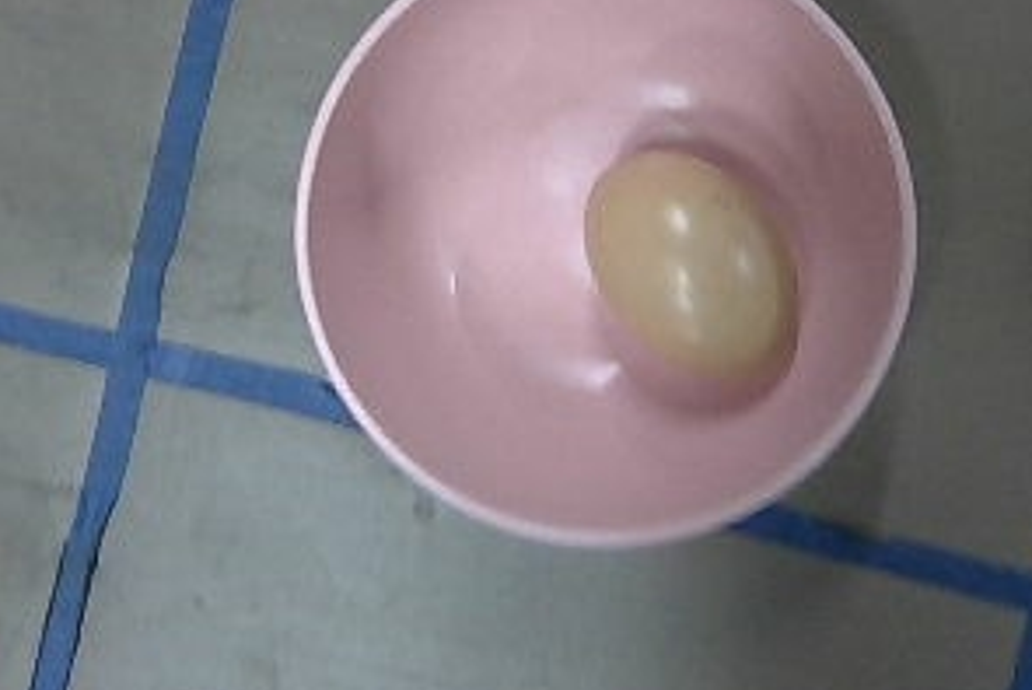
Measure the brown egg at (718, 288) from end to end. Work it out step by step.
Actual size ≈ 5.9 cm
Edge pixels: (605, 175), (785, 355)
Apparent size = √((785 − 605)² + (355 − 175)²) = 255 px
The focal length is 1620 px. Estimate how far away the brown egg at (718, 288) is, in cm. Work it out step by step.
Distance from the camera = focal length × actual size ÷ apparent size = 1620 × 5.9 ÷ 255 = 37.5 cm
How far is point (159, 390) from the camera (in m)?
0.411
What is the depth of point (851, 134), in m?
0.362
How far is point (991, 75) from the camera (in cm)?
39.8
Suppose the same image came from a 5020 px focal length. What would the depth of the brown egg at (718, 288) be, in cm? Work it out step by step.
Distance from the camera = focal length × actual size ÷ apparent size = 5020 × 5.9 ÷ 255 = 116.1 cm
